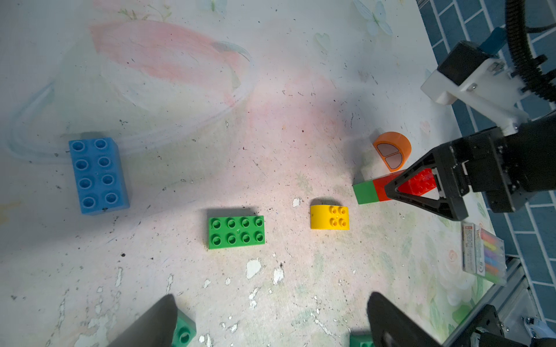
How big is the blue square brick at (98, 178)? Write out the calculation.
Actual size ~ 6.3 cm
Endpoints: (91, 139), (105, 211)
Apparent size = sqrt((105 - 91)**2 + (211 - 139)**2) = 73 px
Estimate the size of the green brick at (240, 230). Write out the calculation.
Actual size ~ 6.2 cm
Endpoints: (208, 233), (264, 229)
Apparent size = sqrt((264 - 208)**2 + (233 - 229)**2) = 56 px
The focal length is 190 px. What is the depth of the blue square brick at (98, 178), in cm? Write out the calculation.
Depth = focal length * actual size / apparent size = 190 * 6.3 / 73 = 16.4 cm
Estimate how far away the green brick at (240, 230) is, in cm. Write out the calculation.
Depth = focal length * actual size / apparent size = 190 * 6.2 / 56 = 21.0 cm
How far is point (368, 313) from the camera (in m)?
0.091
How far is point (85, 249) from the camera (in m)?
0.179
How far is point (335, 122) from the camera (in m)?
0.333
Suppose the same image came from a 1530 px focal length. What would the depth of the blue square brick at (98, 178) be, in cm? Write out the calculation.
Depth = focal length * actual size / apparent size = 1530 * 6.3 / 73 = 132.0 cm
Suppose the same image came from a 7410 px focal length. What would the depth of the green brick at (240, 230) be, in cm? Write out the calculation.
Depth = focal length * actual size / apparent size = 7410 * 6.2 / 56 = 820.4 cm
